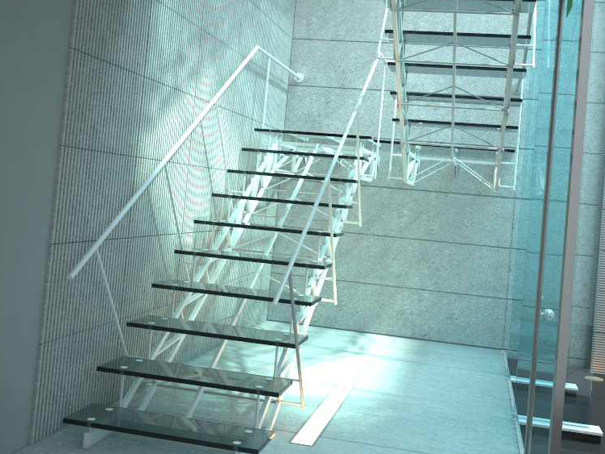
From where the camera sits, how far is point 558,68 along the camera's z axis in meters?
2.76

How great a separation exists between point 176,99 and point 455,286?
2.93 m

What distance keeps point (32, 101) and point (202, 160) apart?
1725 millimetres

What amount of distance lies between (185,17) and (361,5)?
93.7 inches

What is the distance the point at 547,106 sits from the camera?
3195mm

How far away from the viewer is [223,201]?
4855 mm

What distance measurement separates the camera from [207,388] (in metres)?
4.01

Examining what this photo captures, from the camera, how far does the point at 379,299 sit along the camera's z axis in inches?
234

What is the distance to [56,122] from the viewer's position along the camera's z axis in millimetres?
2927

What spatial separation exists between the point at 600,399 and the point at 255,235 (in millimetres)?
2719

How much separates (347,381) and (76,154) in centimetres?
219

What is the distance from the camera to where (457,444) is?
3394 mm

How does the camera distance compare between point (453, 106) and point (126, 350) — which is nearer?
point (126, 350)

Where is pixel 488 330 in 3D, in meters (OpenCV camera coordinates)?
(1.49, 0.82, 5.74)

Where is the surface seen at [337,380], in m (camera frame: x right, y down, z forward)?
(0.21, 0.92, 4.39)

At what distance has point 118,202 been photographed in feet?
11.4

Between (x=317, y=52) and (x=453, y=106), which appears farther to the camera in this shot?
(x=317, y=52)

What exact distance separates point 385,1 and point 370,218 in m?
2.35

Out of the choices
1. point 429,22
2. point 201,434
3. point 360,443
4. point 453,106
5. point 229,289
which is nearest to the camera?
point 201,434

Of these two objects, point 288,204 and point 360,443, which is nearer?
point 360,443

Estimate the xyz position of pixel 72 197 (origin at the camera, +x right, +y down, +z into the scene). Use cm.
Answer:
(-98, -13, 310)

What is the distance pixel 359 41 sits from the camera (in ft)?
19.5

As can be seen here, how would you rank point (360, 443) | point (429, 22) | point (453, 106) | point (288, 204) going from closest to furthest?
point (360, 443)
point (453, 106)
point (288, 204)
point (429, 22)
